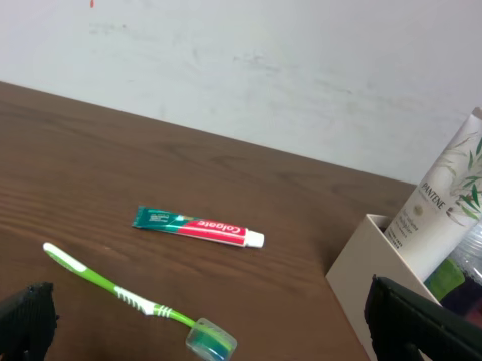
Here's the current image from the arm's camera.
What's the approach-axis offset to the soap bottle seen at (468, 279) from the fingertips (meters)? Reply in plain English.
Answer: The forward distance from the fingertips along the tool axis to the soap bottle seen at (468, 279) is 0.129 meters.
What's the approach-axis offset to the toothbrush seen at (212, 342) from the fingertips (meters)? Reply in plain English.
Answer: The forward distance from the fingertips along the tool axis to the toothbrush seen at (212, 342) is 0.100 meters.
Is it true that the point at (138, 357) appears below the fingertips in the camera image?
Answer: Yes.
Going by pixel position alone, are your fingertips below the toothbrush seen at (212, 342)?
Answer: No.
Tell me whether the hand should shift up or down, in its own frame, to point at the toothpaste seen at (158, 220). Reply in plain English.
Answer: In gripper coordinates, pointing straight at the toothpaste seen at (158, 220) requires the gripper to move down.
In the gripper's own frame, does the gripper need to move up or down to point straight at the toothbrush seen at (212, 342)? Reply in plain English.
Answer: To aim directly at the toothbrush seen at (212, 342), the end effector must shift, in its own frame, down.
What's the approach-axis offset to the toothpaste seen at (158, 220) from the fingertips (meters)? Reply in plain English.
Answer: The forward distance from the fingertips along the tool axis to the toothpaste seen at (158, 220) is 0.235 meters.
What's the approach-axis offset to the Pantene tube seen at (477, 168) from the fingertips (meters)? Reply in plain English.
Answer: The forward distance from the fingertips along the tool axis to the Pantene tube seen at (477, 168) is 0.146 meters.
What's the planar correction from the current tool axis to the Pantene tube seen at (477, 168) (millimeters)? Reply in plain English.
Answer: To center the Pantene tube seen at (477, 168) on the tool axis, the gripper moves 201 millimeters to the right and 24 millimeters down.
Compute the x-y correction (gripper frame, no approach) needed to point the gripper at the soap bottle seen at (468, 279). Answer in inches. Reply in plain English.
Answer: To line the gripper up with the soap bottle seen at (468, 279) in its own frame, it should move 8.4 inches to the right and 4.5 inches down.
